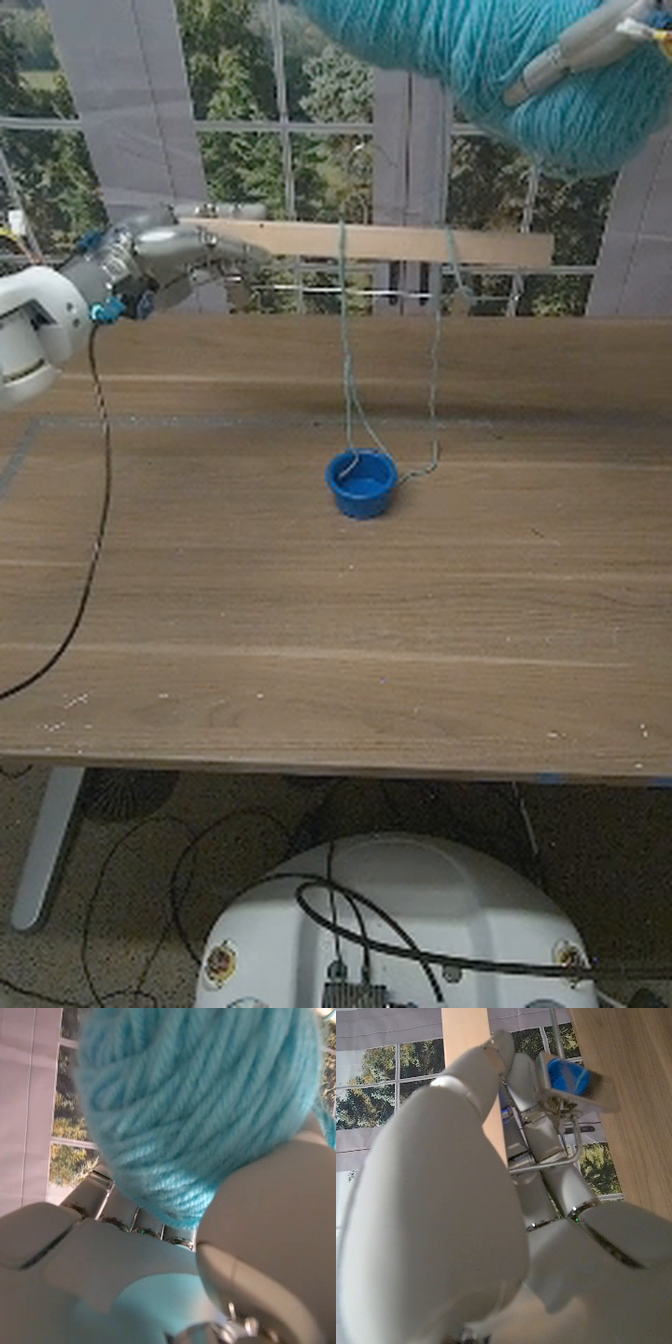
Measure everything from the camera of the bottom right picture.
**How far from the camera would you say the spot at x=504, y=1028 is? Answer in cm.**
about 59.1 cm

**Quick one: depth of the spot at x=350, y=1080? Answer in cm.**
about 49.5 cm

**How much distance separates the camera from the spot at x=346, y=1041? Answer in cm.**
about 53.2 cm

